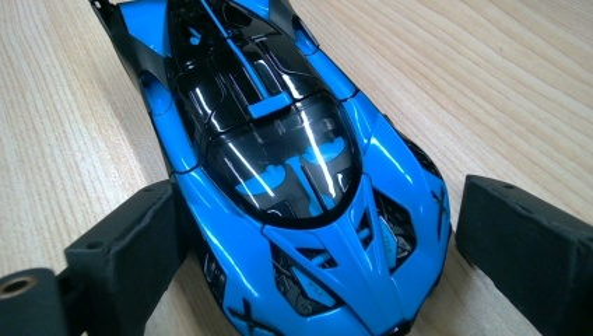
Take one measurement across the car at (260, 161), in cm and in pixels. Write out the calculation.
Actual span ≈ 5.6 cm
Endpoints: (182, 194), (380, 111)
Span in the image = sqrt((380 - 182)^2 + (194 - 111)^2) = 215 px
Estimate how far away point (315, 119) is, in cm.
7.6
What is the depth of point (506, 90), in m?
0.129
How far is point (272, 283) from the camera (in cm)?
6.8
